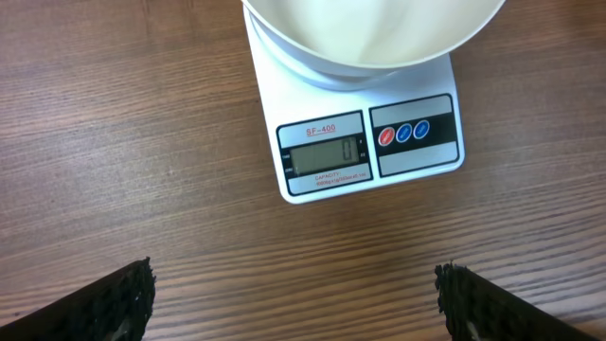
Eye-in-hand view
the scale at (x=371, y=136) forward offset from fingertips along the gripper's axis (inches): 6
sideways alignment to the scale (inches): right: 2
